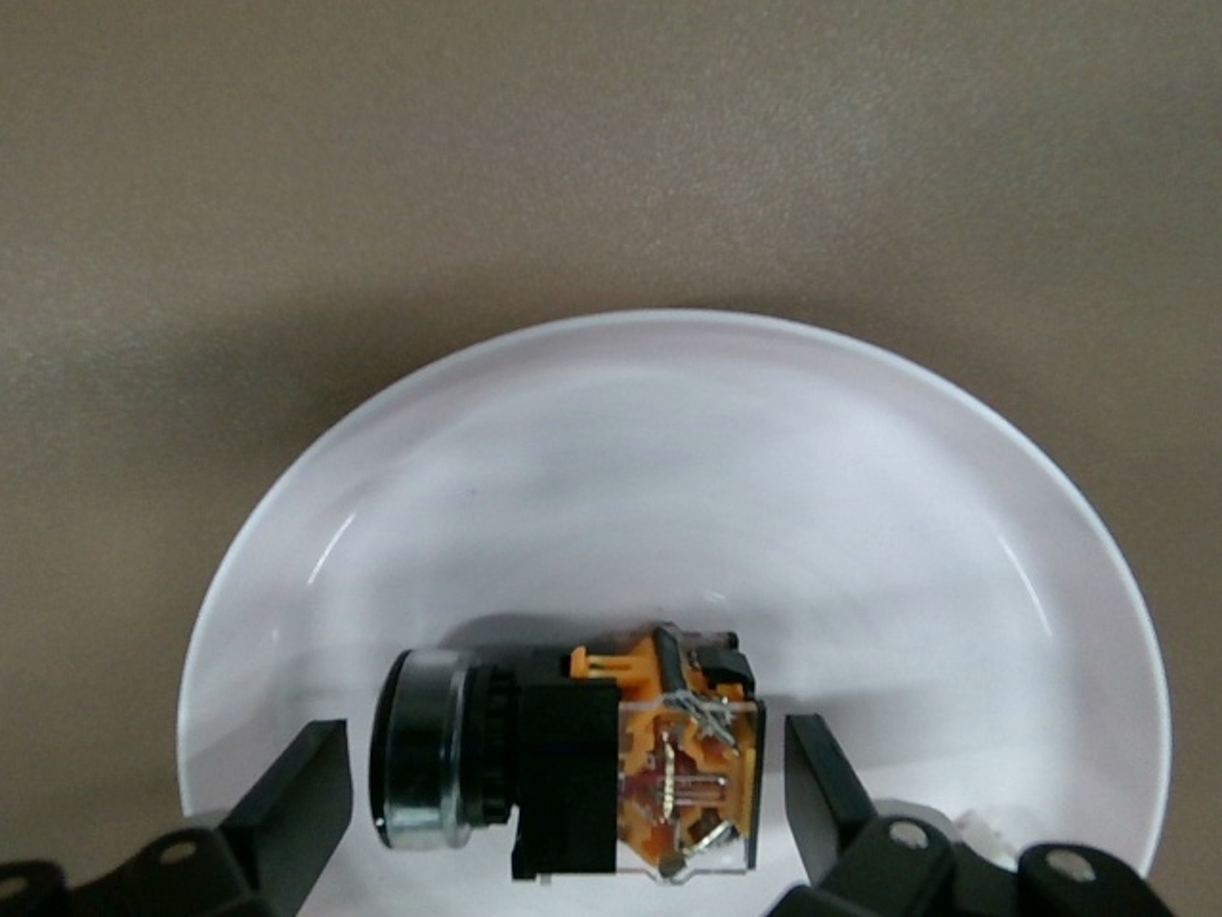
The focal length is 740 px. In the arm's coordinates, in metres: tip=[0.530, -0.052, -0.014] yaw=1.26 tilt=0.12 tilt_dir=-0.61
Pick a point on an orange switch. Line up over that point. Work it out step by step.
Orange switch: pixel (573, 765)
Going straight down, the gripper lands at: (566, 730)
Error right in the picture ~ 0.005 m
Error up in the picture ~ 0.016 m, after correcting for the viewing angle (in raw pixels, the point is below the landing spot)
Picture right, in the arm's axes = (cos(yaw), sin(yaw)) = (cos(1.26), sin(1.26)) = (0.306, 0.952)
Picture up, in the arm's axes = (-sin(yaw), cos(yaw)) = (-0.952, 0.306)
Move = error right * picture right + error up * picture up = 0.005 * (0.306, 0.952) + 0.016 * (-0.952, 0.306) = (-0.014, 0.010) m
Goal = tip + move = (0.530, -0.052) + (-0.014, 0.010) = (0.516, -0.042) m
Distance to move = sqrt((-0.014)**2 + 0.010**2) = 0.017 m
Lined up to begin with (within 0.02 m)? 0.017 < 0.02, so yes
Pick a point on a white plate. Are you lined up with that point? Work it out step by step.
White plate: pixel (669, 480)
Going straight down, the gripper lands at: (566, 730)
Error right in the picture ~ 0.023 m
Error up in the picture ~ 0.060 m
Picture right, in the arm's axes = (cos(yaw), sin(yaw)) = (cos(1.26), sin(1.26)) = (0.306, 0.952)
Picture up, in the arm's axes = (-sin(yaw), cos(yaw)) = (-0.952, 0.306)
Move = error right * picture right + error up * picture up = 0.023 * (0.306, 0.952) + 0.060 * (-0.952, 0.306) = (-0.050, 0.040) m
Goal = tip + move = (0.530, -0.052) + (-0.050, 0.040) = (0.480, -0.012) m
Distance to move = sqrt((-0.050)**2 + 0.040**2) = 0.064 m
Lined up (within 0.02 m)? 0.064 >= 0.02, so no
